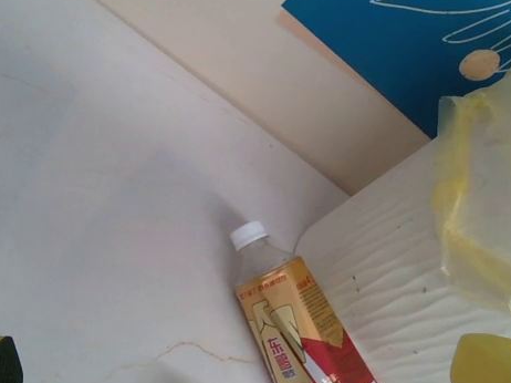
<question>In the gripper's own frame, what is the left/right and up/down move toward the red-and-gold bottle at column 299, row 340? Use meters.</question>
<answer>Right: 0.051 m; down: 0.170 m.</answer>
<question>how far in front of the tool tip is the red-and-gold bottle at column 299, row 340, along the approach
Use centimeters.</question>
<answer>~18.0 cm.</answer>
